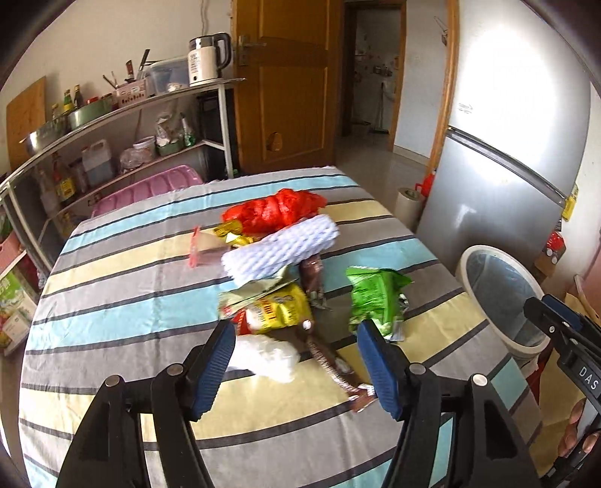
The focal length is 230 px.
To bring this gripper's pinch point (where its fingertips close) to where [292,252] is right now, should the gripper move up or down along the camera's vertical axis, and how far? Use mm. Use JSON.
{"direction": "up", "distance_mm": 44}

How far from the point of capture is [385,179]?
166.2 cm

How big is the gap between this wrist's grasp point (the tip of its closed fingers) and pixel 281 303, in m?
0.058

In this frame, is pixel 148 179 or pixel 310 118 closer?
pixel 148 179

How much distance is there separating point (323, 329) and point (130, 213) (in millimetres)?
383

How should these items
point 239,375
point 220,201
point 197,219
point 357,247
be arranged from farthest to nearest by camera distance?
point 220,201 > point 197,219 > point 357,247 > point 239,375

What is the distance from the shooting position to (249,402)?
14.5 centimetres

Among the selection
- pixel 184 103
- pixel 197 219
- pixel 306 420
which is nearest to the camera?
pixel 306 420

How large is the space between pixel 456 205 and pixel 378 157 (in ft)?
5.602

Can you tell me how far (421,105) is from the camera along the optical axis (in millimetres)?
1698

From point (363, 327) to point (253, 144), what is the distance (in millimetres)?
1258

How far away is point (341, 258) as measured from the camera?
10.08 inches

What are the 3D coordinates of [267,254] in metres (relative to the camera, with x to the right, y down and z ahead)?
(-0.027, -0.007, 0.206)

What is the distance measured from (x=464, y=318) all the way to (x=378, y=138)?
3.214 m

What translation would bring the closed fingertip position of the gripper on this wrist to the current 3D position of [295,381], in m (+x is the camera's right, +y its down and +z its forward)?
(-0.002, 0.056, 0.029)

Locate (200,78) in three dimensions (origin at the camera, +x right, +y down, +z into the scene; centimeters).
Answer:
(-38.8, -73.3, 63.6)

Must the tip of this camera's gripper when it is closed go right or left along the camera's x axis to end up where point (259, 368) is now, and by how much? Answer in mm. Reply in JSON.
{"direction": "left", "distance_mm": 26}

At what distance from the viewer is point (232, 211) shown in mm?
258

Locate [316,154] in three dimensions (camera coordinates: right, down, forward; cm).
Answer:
(13.0, -76.0, 148.7)

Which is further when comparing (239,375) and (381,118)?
(381,118)

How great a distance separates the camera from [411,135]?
2002 millimetres

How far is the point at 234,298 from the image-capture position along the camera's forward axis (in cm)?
19.0

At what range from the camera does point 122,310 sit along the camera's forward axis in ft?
0.638

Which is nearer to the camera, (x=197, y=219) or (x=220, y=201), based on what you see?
(x=197, y=219)

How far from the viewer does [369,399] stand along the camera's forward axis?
134 millimetres

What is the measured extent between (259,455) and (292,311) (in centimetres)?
11.8

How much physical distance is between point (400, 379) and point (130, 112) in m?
1.182
